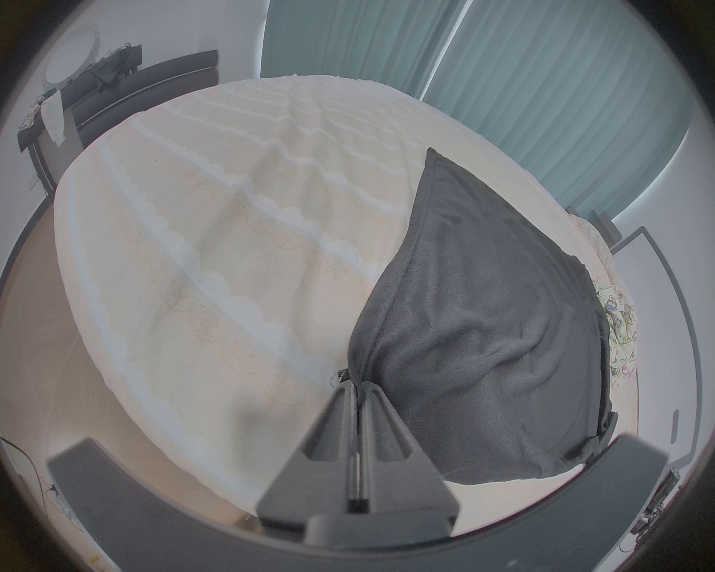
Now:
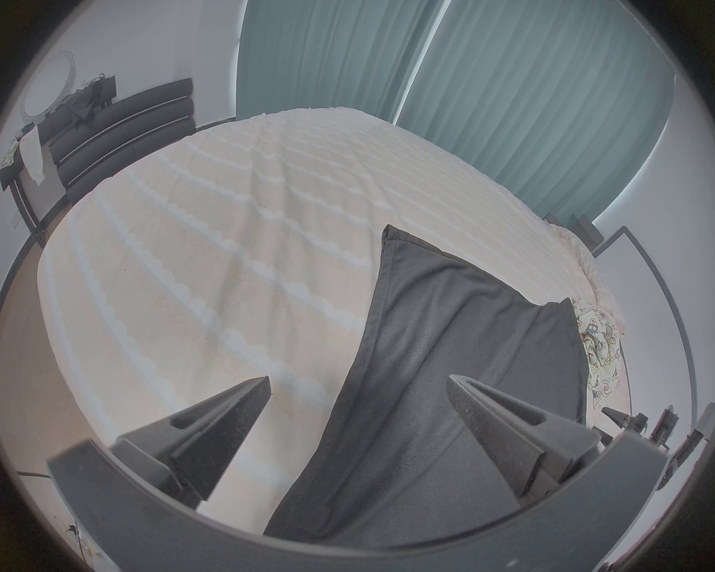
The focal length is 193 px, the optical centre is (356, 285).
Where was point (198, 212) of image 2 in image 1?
[237, 126]
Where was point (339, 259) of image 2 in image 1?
[376, 167]
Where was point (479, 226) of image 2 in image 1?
[505, 186]
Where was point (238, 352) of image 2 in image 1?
[269, 214]
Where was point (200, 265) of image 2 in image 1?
[237, 154]
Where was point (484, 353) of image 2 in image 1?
[520, 277]
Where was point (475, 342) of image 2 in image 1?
[511, 264]
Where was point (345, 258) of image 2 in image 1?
[382, 168]
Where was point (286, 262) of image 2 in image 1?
[325, 159]
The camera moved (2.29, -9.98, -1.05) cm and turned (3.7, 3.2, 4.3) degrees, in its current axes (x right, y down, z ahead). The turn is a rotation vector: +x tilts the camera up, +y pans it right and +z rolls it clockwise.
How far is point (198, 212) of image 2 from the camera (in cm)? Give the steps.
In image 1: (237, 126)
Lens distortion: too large to triangulate
Depth by eye ≈ 21.2 cm
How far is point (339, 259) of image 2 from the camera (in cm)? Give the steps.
In image 1: (376, 167)
Lens distortion: too large to triangulate
Depth by eye ≈ 23.5 cm
